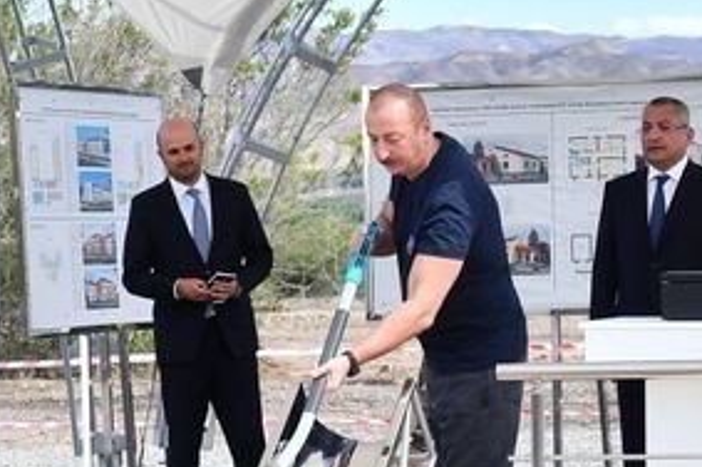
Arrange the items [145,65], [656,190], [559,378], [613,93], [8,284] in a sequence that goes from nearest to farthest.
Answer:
1. [559,378]
2. [656,190]
3. [613,93]
4. [8,284]
5. [145,65]

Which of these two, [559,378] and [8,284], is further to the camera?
[8,284]

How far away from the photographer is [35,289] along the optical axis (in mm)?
10270

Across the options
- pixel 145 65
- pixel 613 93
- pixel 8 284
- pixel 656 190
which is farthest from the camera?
pixel 145 65

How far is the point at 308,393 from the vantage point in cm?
624

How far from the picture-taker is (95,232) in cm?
1069

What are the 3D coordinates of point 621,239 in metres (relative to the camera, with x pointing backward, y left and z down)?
(-8.83, -0.87, 0.02)

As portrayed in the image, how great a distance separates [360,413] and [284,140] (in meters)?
8.00

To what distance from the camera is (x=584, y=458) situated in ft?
22.4

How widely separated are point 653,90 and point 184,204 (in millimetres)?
3102

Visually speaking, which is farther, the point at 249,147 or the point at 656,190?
the point at 249,147

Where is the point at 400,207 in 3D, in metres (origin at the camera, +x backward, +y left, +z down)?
(-6.95, -0.13, -0.07)

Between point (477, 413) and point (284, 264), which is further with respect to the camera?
point (284, 264)

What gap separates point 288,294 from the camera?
26964 millimetres

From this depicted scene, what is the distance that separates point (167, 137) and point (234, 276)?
532 millimetres

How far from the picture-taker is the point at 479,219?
6.87 m

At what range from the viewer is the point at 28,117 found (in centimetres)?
1035

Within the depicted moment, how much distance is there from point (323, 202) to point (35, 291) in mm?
17957

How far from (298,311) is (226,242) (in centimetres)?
1663

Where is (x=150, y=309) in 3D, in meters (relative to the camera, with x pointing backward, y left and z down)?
(-11.07, 0.82, 0.31)

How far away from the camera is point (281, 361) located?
21.4 metres

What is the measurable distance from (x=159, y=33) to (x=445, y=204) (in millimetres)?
6867

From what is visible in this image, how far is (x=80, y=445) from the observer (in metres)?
11.3
